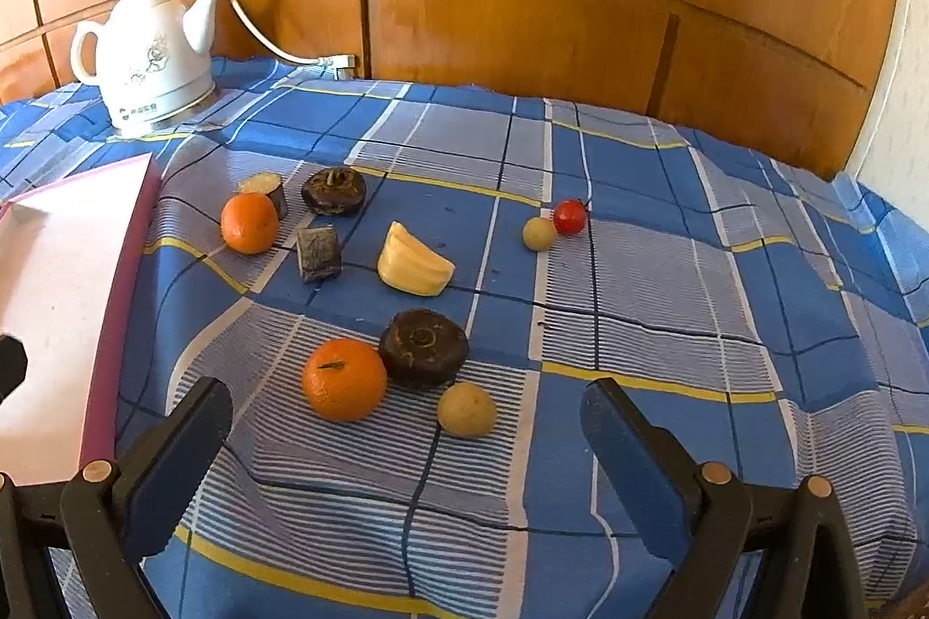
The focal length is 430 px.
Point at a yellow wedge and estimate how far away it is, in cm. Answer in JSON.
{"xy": [414, 261], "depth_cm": 25.1}
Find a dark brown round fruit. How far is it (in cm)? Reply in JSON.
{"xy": [422, 348], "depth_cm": 20.6}
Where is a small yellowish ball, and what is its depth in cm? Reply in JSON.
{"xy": [468, 410], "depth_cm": 18.4}
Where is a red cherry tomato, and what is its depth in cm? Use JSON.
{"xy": [569, 217], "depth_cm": 29.9}
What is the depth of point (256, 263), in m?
0.281
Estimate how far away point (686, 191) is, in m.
0.355
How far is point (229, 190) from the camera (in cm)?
34.2
